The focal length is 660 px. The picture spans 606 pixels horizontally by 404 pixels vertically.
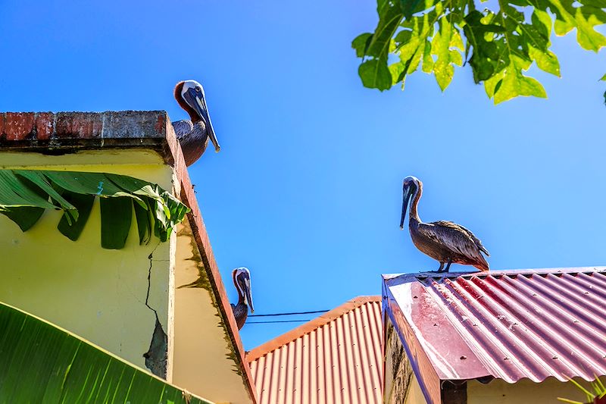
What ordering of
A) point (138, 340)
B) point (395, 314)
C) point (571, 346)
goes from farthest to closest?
point (395, 314), point (571, 346), point (138, 340)

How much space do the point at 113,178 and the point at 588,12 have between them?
2063 mm

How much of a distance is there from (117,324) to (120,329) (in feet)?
0.10

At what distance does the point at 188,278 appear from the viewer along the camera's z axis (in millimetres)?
4125

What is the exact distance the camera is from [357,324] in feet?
33.8

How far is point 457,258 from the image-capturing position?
8.30 meters

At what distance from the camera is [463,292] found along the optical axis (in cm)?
624

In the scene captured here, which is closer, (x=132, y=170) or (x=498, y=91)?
(x=498, y=91)

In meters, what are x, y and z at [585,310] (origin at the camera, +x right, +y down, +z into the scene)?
(2.28, 0.88, 5.36)

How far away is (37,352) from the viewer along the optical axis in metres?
2.05

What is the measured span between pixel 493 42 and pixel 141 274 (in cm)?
195

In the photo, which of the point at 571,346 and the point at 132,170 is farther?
the point at 571,346

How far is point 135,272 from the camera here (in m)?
3.11

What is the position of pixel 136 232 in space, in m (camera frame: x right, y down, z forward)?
(-0.78, 0.14, 3.11)

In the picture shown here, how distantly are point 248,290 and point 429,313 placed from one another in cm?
780

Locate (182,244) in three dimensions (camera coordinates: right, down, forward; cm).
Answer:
(-69, 24, 378)

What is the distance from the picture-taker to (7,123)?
10.4 ft

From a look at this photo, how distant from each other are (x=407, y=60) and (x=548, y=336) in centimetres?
328

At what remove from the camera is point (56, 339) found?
2.09 meters

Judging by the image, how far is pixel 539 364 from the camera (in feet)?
13.2

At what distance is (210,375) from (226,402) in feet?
1.88

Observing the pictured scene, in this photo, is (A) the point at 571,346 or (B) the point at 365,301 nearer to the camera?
(A) the point at 571,346

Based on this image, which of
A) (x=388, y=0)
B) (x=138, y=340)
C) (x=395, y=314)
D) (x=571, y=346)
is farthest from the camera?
(x=395, y=314)
